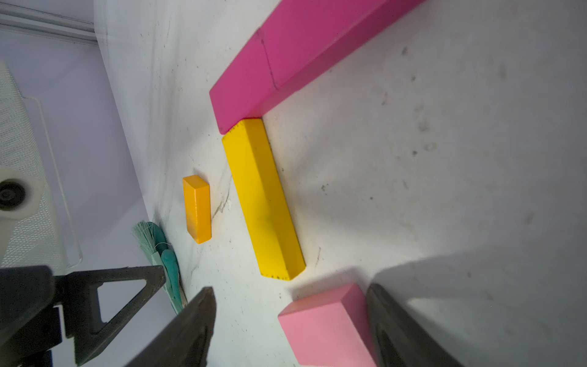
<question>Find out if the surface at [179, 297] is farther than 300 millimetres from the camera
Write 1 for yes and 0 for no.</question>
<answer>1</answer>
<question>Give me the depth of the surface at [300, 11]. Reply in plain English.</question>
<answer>Its depth is about 80 millimetres.</answer>
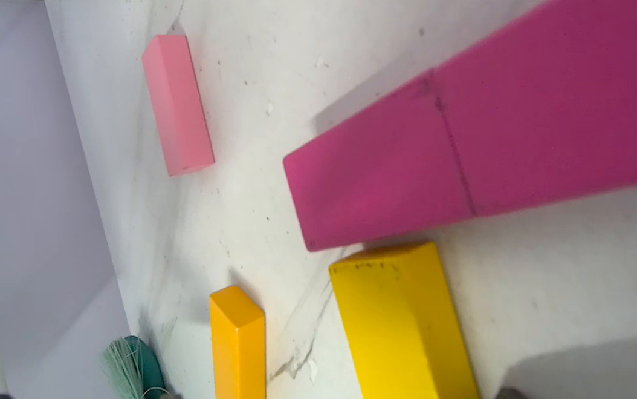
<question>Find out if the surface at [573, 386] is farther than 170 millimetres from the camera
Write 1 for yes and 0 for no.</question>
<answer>0</answer>
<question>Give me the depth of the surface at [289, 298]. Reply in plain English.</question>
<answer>Its depth is about 172 millimetres.</answer>
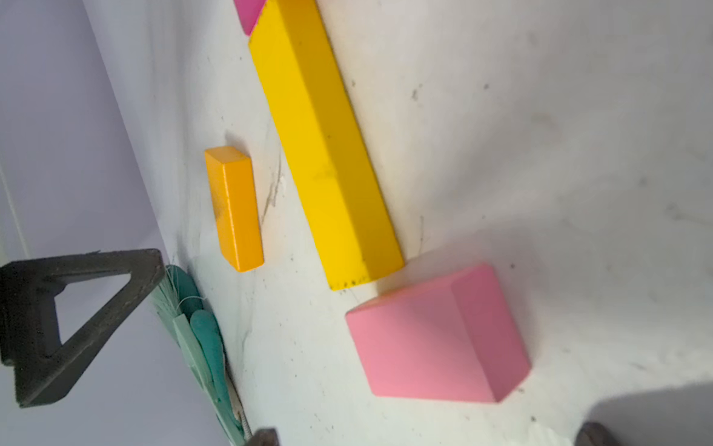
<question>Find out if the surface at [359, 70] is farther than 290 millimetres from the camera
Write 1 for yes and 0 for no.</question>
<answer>0</answer>
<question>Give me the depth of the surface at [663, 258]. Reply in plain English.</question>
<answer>Its depth is about 67 millimetres.</answer>
